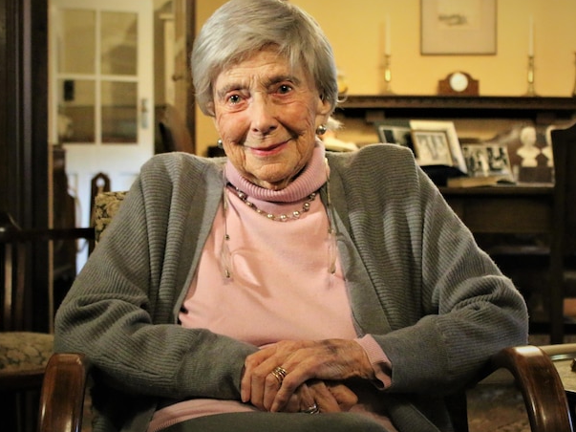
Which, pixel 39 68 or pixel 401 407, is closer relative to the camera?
pixel 401 407

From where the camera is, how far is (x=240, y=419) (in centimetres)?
131

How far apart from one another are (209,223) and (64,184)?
14.1ft

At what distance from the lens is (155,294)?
1569 mm

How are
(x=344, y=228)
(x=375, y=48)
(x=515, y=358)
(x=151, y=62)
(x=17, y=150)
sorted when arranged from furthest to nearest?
1. (x=151, y=62)
2. (x=375, y=48)
3. (x=17, y=150)
4. (x=344, y=228)
5. (x=515, y=358)

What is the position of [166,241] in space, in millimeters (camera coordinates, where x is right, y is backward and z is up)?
(-207, -1580, -43)

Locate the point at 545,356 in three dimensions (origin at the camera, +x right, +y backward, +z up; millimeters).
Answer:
(368, -1302, -200)

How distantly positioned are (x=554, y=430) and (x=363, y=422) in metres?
0.25

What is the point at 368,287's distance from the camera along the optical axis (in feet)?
5.10

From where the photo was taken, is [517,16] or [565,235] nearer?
[565,235]

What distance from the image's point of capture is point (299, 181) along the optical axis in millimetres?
1645

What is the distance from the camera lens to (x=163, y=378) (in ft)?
4.55

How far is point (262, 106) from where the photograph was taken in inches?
63.0

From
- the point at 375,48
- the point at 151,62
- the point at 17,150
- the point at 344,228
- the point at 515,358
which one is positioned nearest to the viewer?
the point at 515,358

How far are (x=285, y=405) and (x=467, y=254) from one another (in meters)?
0.42

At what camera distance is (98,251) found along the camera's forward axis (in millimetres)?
1552

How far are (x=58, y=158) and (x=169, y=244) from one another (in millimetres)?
4106

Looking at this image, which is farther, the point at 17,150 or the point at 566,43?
the point at 566,43

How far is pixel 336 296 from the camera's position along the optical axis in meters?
1.56

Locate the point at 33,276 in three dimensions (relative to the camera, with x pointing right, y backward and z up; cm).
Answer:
(-86, -313, -20)

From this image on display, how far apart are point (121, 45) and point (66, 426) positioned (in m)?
6.59

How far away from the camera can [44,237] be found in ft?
8.49

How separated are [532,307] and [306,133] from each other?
3.85 metres
